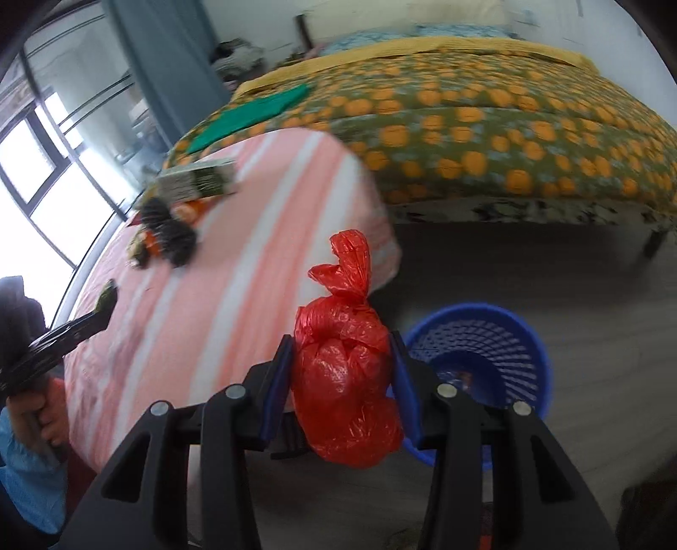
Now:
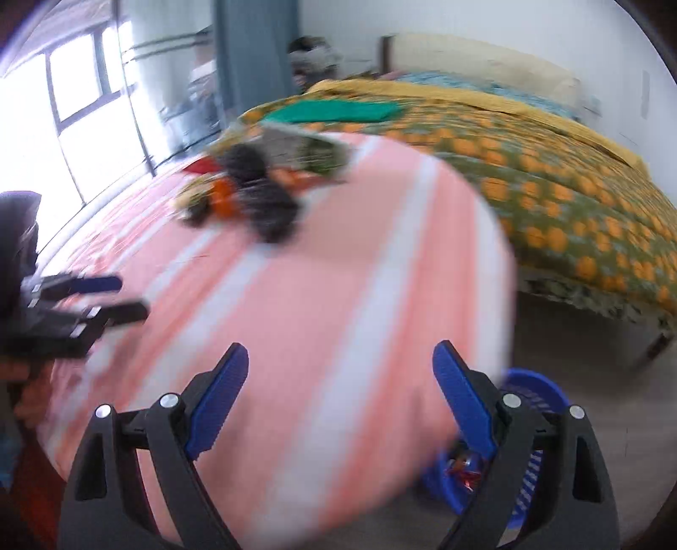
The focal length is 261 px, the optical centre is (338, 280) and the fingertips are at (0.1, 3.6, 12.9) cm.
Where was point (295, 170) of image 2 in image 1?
[196, 199]
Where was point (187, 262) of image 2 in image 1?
[140, 296]
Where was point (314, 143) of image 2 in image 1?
[199, 173]
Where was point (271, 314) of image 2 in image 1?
[181, 319]
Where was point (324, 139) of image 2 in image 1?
[206, 166]
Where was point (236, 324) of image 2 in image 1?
[164, 332]
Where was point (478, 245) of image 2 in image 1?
[324, 210]
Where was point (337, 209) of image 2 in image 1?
[226, 219]
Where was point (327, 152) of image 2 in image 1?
[210, 177]
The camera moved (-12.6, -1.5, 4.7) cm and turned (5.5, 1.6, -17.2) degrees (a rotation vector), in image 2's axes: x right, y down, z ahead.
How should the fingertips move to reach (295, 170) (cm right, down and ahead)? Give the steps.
In image 1: (196, 199)
Lens distortion: too large to triangulate
Depth ≈ 28.6 cm
Right of the camera ≈ -5.1 cm
Down from the camera ≈ -13.0 cm
Offset = (right, down, depth) - fingertips = (-5.1, -13.0, 28.6) - (0.1, 3.6, 12.9) = (-5.2, -16.6, 15.7) cm
Between the fingers? no
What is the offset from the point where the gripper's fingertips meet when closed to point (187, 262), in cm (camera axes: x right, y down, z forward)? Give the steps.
In image 1: (140, 296)
Lens distortion: too large to triangulate
Depth ≈ 22.1 cm
Right of the camera ≈ -14.6 cm
Down from the camera ≈ -1.7 cm
Offset = (right, down, depth) - fingertips = (-14.6, -1.7, 22.1) - (0.1, 3.6, 12.9) = (-14.7, -5.3, 9.2) cm
Between the fingers? no
